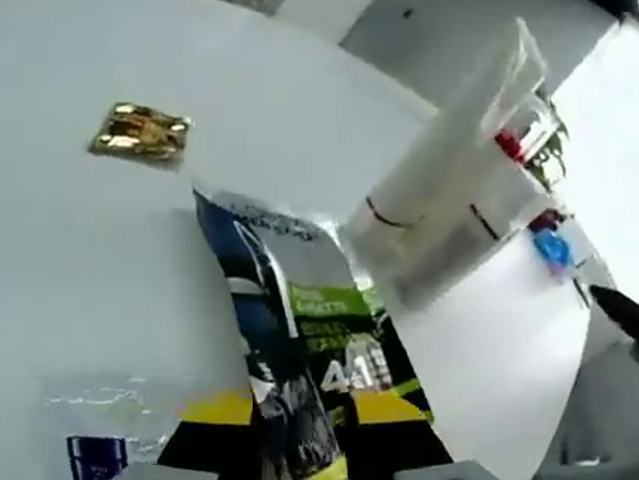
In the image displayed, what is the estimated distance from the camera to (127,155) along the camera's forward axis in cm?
16.3

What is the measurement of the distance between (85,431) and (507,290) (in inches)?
16.99

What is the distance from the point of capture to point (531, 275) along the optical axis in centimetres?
48.2

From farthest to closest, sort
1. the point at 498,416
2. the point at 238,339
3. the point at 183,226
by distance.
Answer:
the point at 498,416, the point at 183,226, the point at 238,339

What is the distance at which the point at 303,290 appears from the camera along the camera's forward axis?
0.159 meters

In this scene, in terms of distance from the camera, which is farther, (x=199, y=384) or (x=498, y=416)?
(x=498, y=416)

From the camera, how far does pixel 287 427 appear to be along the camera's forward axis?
109 millimetres

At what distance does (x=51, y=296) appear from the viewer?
0.304 ft

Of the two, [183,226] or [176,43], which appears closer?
[183,226]

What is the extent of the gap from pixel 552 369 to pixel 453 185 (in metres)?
0.321

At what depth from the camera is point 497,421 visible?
0.615 ft

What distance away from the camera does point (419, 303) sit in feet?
0.697

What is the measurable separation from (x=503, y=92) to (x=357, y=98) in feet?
1.417

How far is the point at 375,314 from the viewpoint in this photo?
0.588 ft

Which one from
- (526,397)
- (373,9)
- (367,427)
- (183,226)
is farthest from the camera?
(373,9)

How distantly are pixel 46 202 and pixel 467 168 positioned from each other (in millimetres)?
243

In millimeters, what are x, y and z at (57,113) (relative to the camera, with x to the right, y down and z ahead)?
(-179, -93, 148)

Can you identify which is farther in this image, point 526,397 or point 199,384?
point 526,397

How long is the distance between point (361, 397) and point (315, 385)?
0.041m

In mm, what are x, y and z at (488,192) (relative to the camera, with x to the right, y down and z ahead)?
(101, -29, 168)

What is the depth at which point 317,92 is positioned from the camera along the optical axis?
16.77 inches

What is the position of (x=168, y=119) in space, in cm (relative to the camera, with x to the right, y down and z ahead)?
(-11.1, -9.2, 20.5)

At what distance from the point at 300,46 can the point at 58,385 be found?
75.9cm
